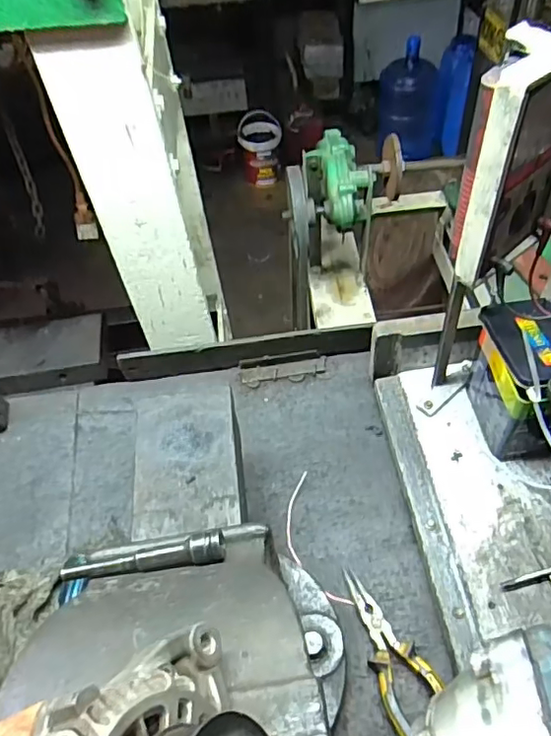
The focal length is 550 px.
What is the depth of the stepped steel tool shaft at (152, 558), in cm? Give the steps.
Edge pixels: (60, 571), (224, 545)
Physical span ~ 12.9 cm
Span in the image = sqrt((224 - 60)**2 + (571 - 545)**2) = 166 px
Distance = focal length * physical span / span in the image = 550 * 12.9 / 166 = 42.7 cm
